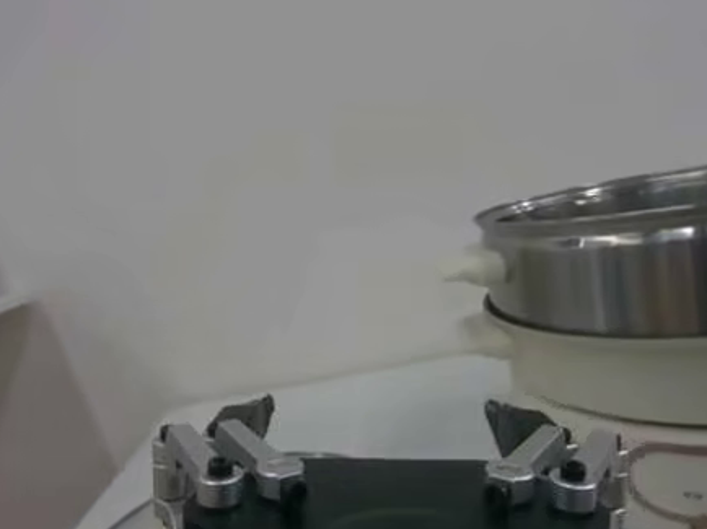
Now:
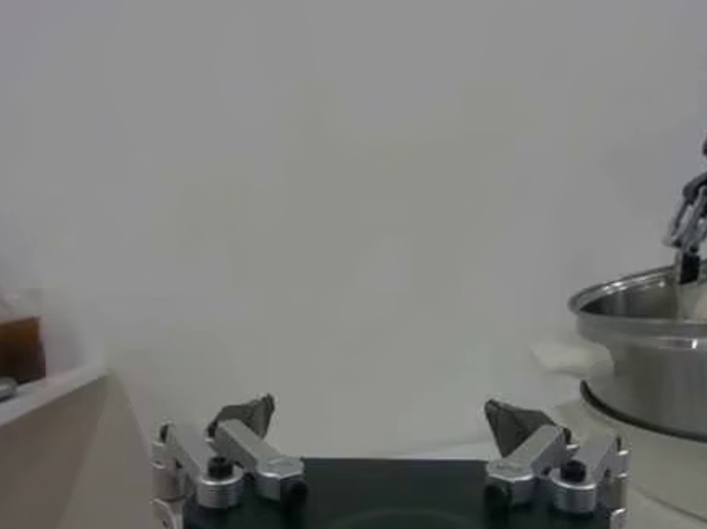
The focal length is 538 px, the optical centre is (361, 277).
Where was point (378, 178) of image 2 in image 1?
[307, 100]
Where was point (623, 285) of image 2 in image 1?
[530, 205]
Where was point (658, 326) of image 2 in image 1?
[552, 226]
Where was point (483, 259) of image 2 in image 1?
[412, 185]
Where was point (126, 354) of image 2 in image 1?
[48, 282]
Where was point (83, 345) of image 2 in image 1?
[2, 273]
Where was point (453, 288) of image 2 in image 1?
[383, 215]
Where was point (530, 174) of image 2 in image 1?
[460, 99]
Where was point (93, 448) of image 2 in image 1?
[19, 378]
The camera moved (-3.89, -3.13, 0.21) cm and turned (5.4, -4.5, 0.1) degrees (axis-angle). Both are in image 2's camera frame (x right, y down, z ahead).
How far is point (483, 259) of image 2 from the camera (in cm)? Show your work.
Match in image 1: (412, 185)
Lens distortion: small
Without the rotation = (412, 185) rotated by (-5.4, 4.5, -0.1) degrees = (454, 236)
Parallax in x = 454 - 483 = -29 px
Pixels from centre = 454 - 361 = 93 px
Depth = (focal length × move right - pixels from centre × move ahead) / parallax = (538 × (-3.89) - 93 × 0.21) / (-29) = (-2092.82 - 19.53) / (-29) = -2112.35 / (-29) = 72.8 cm
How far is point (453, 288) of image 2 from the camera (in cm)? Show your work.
Match in image 1: (383, 215)
Lens distortion: small
Without the rotation = (383, 215) rotated by (-5.4, 4.5, -0.1) degrees = (425, 266)
Parallax in x = 425 - 453 = -28 px
Pixels from centre = 425 - 361 = 64 px
Depth = (focal length × move right - pixels from centre × move ahead) / parallax = (538 × (-3.89) - 64 × 0.21) / (-28) = (-2092.82 - 13.44) / (-28) = -2106.26 / (-28) = 75.2 cm
